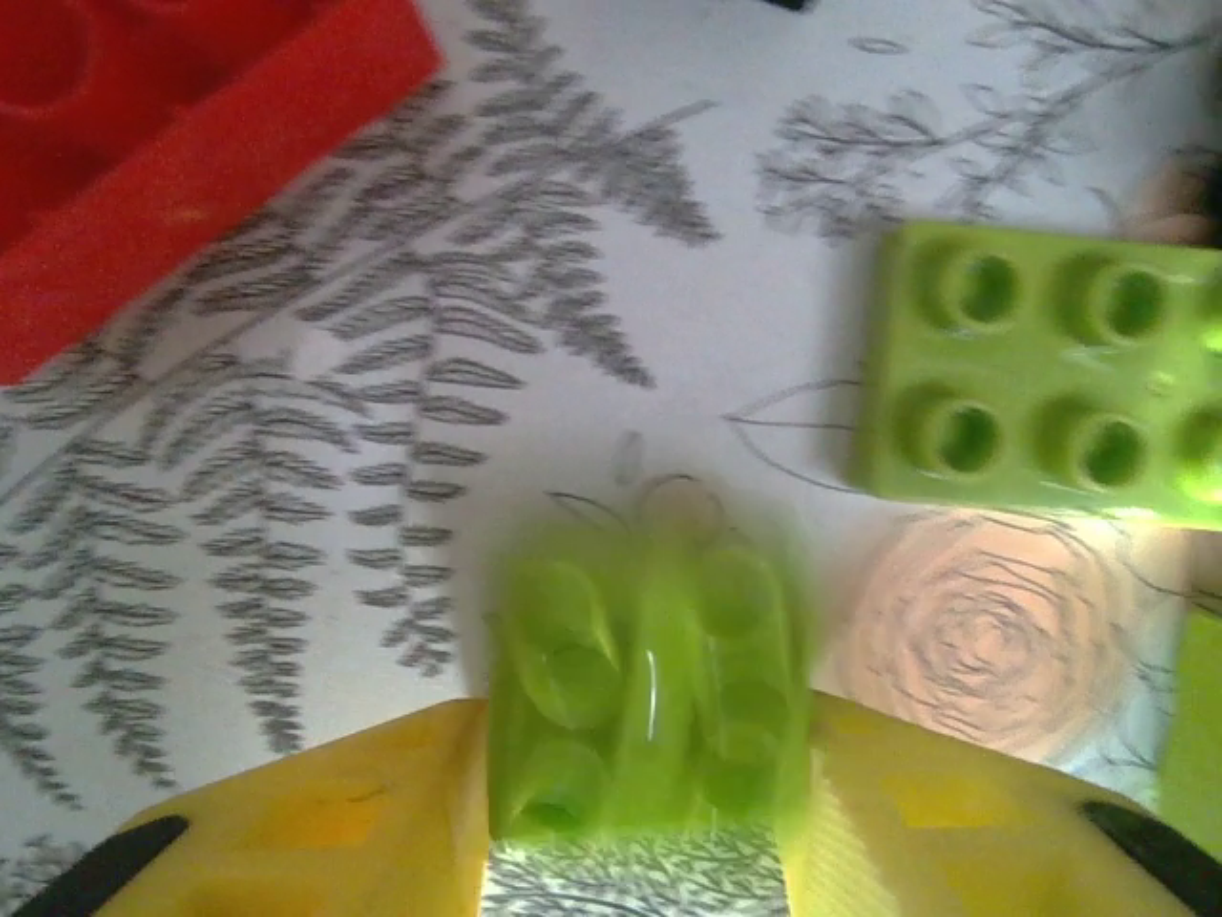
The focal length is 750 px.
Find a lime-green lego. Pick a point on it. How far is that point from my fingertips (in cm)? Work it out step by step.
Where the fingertips would meet: pixel (631, 732), depth ≈ 9.4 cm
Lime-green lego: pixel (1045, 367), depth ≈ 8.2 cm
Forward = object depth - fingertip depth = 8.2 - 9.4 = -1.2 cm
Right of the fingertips ≈ 4.6 cm
Down from the fingertips ≈ -4.5 cm
Total distance = sqrt(forward^2 + right^2 + down^2) = sqrt((-1.2)^2 + 4.6^2 + (-4.5)^2) = 6.5 cm
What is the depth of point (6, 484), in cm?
9.2
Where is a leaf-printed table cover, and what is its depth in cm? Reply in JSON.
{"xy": [566, 291], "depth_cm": 9.1}
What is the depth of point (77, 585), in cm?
9.4
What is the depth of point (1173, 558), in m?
0.095
